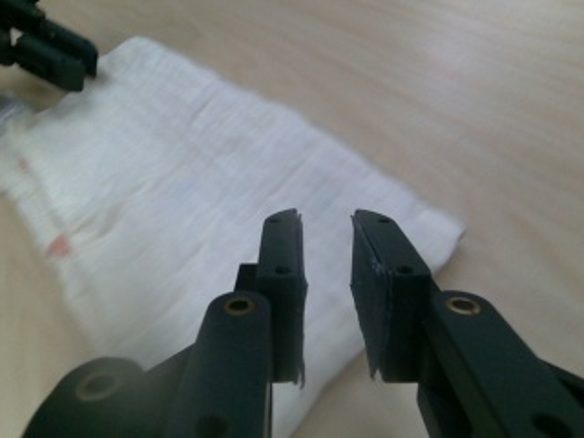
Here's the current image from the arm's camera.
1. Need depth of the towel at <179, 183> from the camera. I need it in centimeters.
21.9 centimeters
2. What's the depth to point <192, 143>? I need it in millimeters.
237 millimeters
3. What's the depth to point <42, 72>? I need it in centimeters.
25.6 centimeters
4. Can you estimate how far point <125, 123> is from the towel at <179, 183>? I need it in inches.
3.2 inches
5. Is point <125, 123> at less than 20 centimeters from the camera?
no
